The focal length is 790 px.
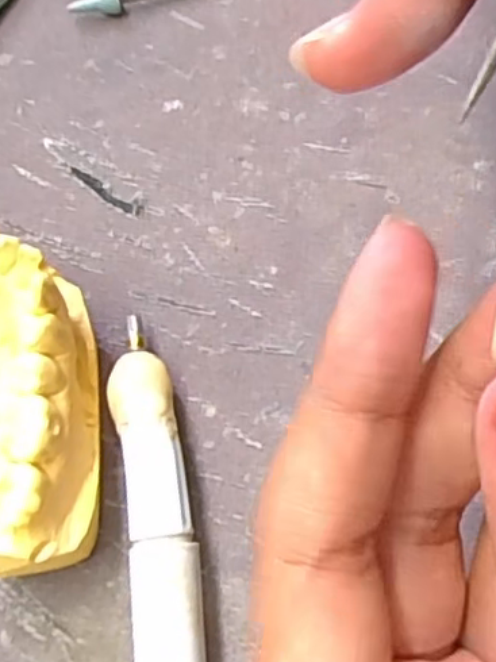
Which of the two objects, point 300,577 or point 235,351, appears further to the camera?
point 235,351

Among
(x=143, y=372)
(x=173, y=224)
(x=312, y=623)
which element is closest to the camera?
(x=312, y=623)

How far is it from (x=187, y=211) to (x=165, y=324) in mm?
26

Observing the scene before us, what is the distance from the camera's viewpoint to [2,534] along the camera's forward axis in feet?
0.420

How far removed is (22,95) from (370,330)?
4.77 inches

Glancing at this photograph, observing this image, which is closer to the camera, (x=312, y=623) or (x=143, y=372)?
(x=312, y=623)

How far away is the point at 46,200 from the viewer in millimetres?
173

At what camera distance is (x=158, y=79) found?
18.2cm

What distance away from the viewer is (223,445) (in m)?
0.155

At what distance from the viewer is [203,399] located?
15.8 centimetres

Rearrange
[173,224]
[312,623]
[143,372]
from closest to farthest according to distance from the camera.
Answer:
[312,623] < [143,372] < [173,224]

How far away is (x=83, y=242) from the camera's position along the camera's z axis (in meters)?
0.169

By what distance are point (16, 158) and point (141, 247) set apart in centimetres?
3.7

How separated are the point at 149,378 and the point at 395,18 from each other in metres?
0.083

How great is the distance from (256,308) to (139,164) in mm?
43

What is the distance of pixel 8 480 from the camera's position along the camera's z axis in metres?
0.132

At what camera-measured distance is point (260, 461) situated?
0.155m

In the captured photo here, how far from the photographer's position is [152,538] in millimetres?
139

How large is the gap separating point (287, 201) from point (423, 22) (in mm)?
80

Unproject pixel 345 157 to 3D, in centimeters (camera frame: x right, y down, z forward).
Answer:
(2.2, -3.9, 17.4)

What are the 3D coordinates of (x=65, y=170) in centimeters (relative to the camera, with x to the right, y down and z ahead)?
(-4.1, -3.6, 17.5)

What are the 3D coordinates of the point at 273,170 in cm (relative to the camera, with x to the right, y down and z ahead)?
(0.6, -3.6, 17.3)

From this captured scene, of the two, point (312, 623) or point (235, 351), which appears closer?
point (312, 623)
